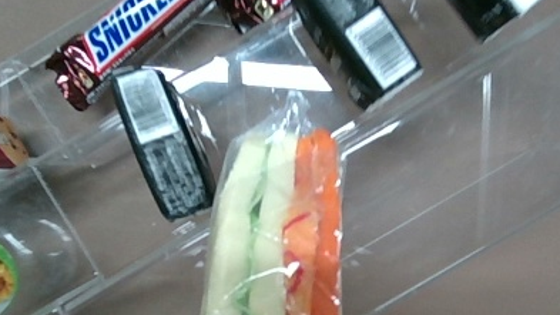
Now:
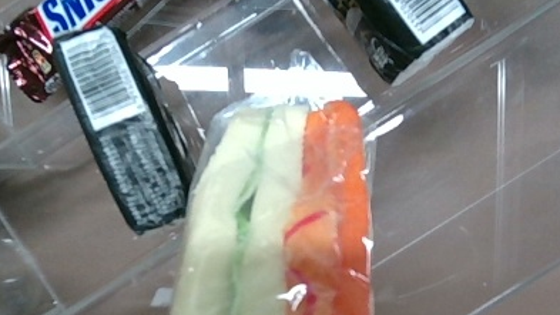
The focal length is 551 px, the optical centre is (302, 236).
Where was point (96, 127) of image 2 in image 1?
[141, 141]
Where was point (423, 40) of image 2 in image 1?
[385, 85]
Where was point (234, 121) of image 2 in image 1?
[245, 144]
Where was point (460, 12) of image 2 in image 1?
[412, 65]
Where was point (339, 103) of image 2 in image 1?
[321, 133]
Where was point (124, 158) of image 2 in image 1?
[162, 165]
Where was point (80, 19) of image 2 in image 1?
[118, 45]
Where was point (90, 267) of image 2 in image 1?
[115, 247]
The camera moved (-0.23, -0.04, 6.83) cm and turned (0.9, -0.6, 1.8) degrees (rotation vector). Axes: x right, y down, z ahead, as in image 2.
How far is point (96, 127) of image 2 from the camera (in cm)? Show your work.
Match in image 1: (141, 141)
Lens distortion: small
Corrected for the turn = (141, 141) rotated by (-0.9, 0.6, -1.8) degrees = (145, 155)
Shift in x = 145 - 96 = 49 px
Pixels from centre = 145 - 302 = -157 px
Depth = (focal length · move right - pixels from centre · move ahead) / shift = (551 · (-0.23) - (-157) · 6.83) / 49 = (-126.73 - (-1072.31)) / 49 = 945.58 / 49 = 19.3 cm
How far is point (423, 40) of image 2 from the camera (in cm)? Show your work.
Match in image 1: (385, 85)
Lens distortion: small
Corrected for the turn = (385, 85) rotated by (-0.9, 0.6, -1.8) degrees = (386, 91)
Shift in y = 91 - 40 = 51 px
Pixels from centre = 91 - 236 = -145 px
Depth = (focal length · move down - pixels from centre · move ahead) / shift = (551 · (-0.04) - (-145) · 6.83) / 51 = (-22.04 - (-990.35)) / 51 = 968.31 / 51 = 19.0 cm
